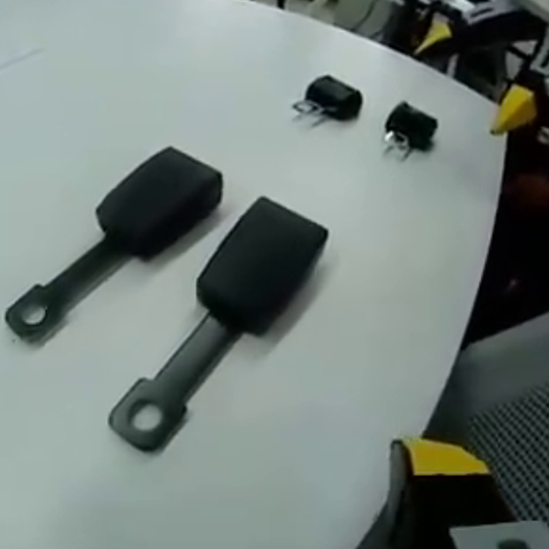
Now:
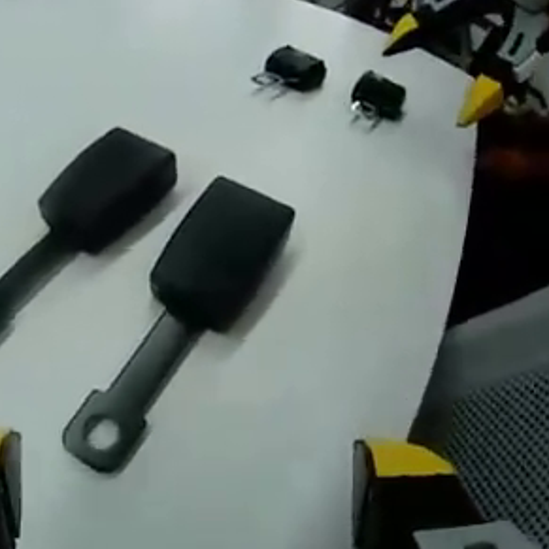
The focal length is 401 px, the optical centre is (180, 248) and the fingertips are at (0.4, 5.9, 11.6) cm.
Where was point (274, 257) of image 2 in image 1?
[308, 271]
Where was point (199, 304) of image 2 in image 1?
[239, 313]
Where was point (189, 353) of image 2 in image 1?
[229, 351]
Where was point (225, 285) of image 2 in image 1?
[262, 296]
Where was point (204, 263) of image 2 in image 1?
[245, 276]
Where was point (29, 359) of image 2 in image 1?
[83, 349]
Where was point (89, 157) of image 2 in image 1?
[144, 173]
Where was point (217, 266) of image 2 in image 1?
[257, 280]
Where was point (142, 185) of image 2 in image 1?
[191, 201]
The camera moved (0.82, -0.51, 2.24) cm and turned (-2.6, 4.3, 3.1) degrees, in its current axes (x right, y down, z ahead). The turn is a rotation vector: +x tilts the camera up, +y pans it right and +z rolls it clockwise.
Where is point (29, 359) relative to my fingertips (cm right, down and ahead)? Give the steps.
Same point in image 1: (83, 349)
Lens distortion: too large to triangulate
Depth by eye ≈ 17.1 cm
Right of the camera ≈ -7.0 cm
Down from the camera ≈ 5.1 cm
Offset = (right, down, depth) - fingertips = (-7.0, 5.1, 17.1) - (0.4, 5.9, 11.6) = (-7.4, -0.8, 5.5) cm
If I closed now, would that point be between the fingertips? no
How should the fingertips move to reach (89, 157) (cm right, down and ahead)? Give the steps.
Same point in image 1: (144, 173)
Lens distortion: too large to triangulate
Depth by eye ≈ 21.8 cm
Right of the camera ≈ -5.1 cm
Down from the camera ≈ -5.1 cm
Offset = (right, down, depth) - fingertips = (-5.1, -5.1, 21.8) - (0.4, 5.9, 11.6) = (-5.5, -11.0, 10.2) cm
If I closed now, would that point be between the fingertips? no
